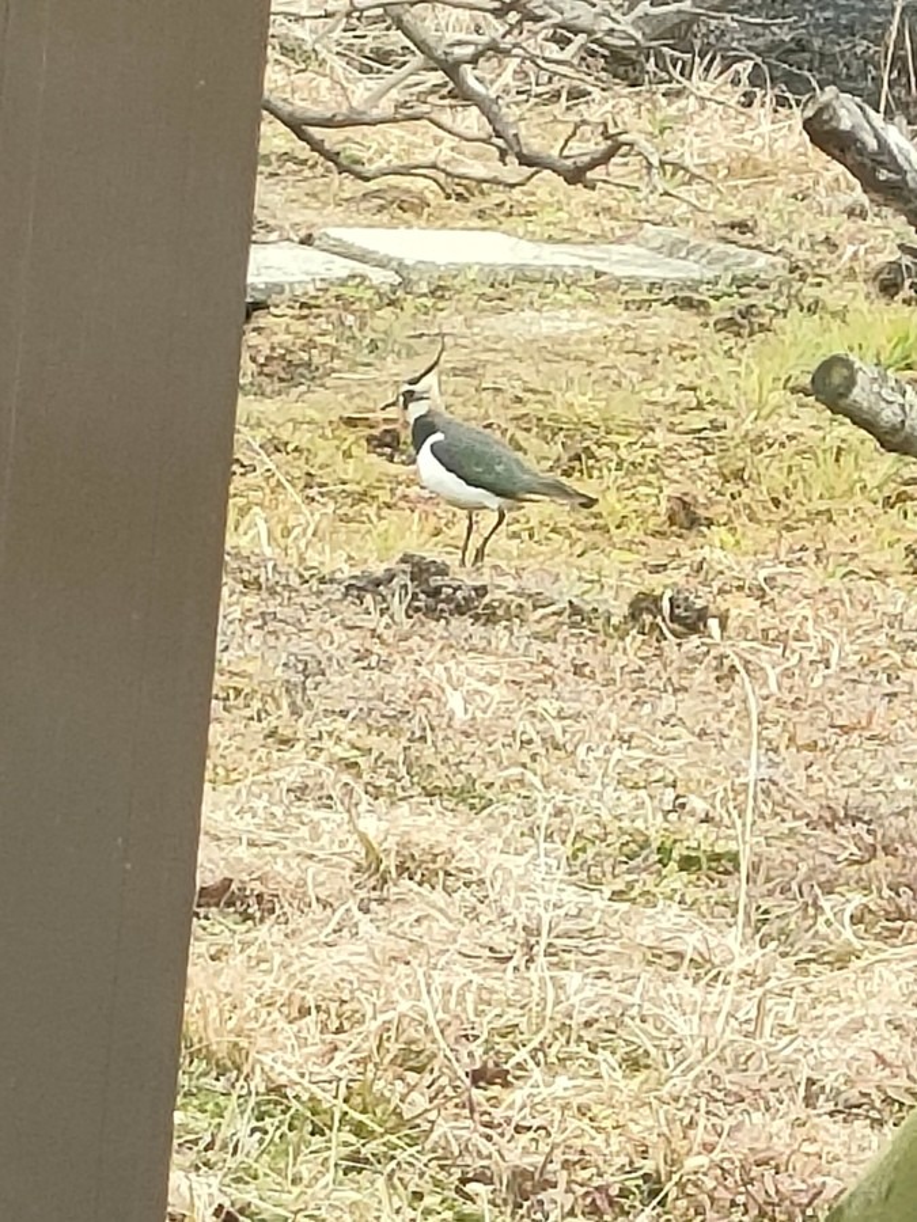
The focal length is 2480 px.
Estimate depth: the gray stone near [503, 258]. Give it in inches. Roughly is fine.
I'd estimate 134 inches.
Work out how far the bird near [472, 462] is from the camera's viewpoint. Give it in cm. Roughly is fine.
Its depth is about 336 centimetres.
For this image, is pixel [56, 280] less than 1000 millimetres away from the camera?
No.
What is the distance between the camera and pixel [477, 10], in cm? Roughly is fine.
I'd estimate 339 centimetres.
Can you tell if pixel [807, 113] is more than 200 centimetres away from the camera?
Yes.
